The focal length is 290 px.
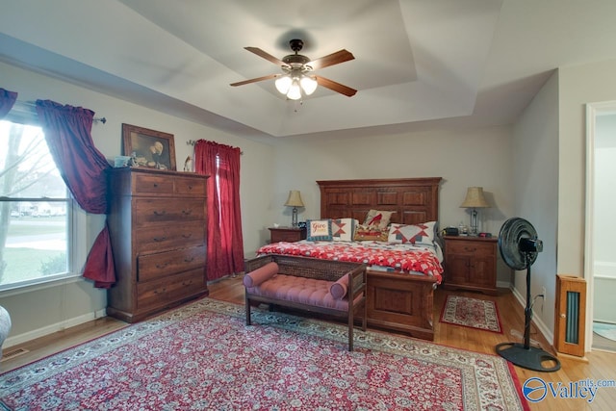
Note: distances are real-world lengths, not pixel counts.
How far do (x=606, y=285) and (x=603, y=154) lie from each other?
156 centimetres

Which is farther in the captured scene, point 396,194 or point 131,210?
point 396,194

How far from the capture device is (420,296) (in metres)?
2.77

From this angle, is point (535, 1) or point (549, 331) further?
point (549, 331)

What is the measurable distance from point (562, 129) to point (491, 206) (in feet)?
6.95

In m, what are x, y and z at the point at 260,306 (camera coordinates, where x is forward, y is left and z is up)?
(3.53, 0.57, -1.22)

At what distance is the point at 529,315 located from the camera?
95.7 inches

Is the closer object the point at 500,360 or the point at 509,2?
the point at 509,2

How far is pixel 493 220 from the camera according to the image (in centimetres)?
442

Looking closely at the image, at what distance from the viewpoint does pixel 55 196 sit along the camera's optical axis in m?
2.91

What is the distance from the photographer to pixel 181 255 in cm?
353

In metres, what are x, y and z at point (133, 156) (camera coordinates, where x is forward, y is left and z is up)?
(3.35, 2.00, 0.56)

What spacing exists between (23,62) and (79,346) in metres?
2.49

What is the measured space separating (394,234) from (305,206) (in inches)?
80.3

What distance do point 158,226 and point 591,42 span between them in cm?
414

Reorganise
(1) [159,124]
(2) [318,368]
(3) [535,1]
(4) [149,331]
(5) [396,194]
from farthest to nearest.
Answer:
(5) [396,194]
(1) [159,124]
(4) [149,331]
(2) [318,368]
(3) [535,1]

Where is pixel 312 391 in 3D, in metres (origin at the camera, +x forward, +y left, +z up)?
(1.97, -0.03, -1.25)

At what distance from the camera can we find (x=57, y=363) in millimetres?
2287

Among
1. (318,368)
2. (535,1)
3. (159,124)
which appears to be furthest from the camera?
(159,124)

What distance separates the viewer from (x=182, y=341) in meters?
2.66

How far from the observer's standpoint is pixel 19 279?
2676mm

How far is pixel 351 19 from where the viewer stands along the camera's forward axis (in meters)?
2.52

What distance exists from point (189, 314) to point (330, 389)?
1968 millimetres
